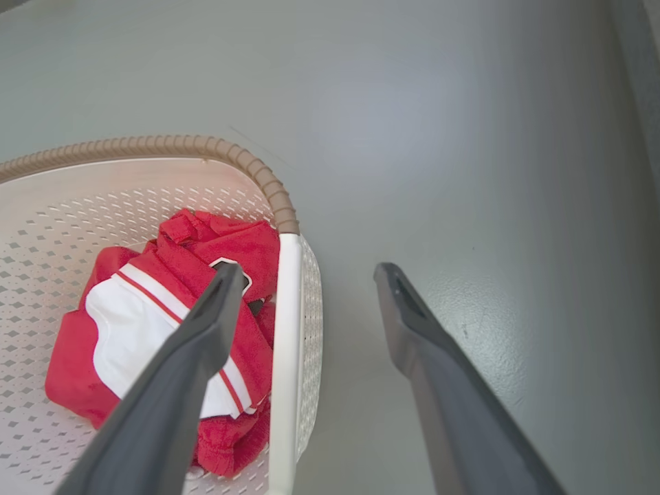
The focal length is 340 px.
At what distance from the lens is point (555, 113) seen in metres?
0.273

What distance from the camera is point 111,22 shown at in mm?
432

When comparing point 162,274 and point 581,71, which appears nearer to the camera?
point 162,274

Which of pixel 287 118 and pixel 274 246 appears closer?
pixel 274 246

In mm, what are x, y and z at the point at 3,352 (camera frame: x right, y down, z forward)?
(-254, 83, 232)

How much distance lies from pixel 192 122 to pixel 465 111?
0.908 ft

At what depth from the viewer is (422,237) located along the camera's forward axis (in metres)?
0.277

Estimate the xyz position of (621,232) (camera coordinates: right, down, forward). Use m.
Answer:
(0.198, -0.011, 0.243)

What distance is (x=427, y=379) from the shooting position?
7.3 cm

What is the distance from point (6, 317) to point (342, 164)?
306mm

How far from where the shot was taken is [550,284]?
0.249m

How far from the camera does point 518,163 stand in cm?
27.3

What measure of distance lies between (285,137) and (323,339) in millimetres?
195

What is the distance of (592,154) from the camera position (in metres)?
0.258

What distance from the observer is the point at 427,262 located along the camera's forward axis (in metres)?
0.272

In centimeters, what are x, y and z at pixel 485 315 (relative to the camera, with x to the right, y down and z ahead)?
(11.1, 4.9, 25.4)

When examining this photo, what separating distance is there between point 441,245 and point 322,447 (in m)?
0.180

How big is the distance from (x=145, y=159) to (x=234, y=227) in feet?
0.253

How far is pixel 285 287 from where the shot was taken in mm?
142

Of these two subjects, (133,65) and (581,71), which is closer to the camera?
(581,71)

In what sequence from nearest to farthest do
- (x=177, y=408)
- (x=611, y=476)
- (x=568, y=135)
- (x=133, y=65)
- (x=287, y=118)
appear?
(x=177, y=408) < (x=611, y=476) < (x=568, y=135) < (x=287, y=118) < (x=133, y=65)

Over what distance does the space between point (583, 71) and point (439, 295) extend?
209mm

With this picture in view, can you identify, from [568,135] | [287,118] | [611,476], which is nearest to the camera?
[611,476]
